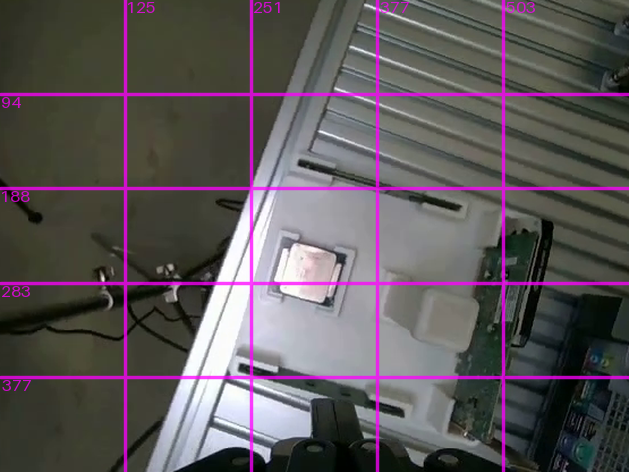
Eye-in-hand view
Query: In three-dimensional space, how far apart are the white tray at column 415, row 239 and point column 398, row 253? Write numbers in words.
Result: two centimetres
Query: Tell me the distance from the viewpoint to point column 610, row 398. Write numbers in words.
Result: thirty-two centimetres
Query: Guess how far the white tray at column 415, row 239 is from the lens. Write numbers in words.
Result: thirty-seven centimetres
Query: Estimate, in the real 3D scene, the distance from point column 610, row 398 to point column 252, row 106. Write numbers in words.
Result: one hundred twelve centimetres
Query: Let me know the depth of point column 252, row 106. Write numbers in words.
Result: one hundred twenty-six centimetres
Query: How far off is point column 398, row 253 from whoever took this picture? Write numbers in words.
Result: thirty-seven centimetres
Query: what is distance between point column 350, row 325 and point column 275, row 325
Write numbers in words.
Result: six centimetres
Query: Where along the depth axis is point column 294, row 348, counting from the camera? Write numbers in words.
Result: thirty-seven centimetres
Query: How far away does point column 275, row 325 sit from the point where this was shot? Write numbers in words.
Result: thirty-seven centimetres
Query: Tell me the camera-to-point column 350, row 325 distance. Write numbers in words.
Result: thirty-seven centimetres
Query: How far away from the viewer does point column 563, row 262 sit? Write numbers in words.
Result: thirty-nine centimetres
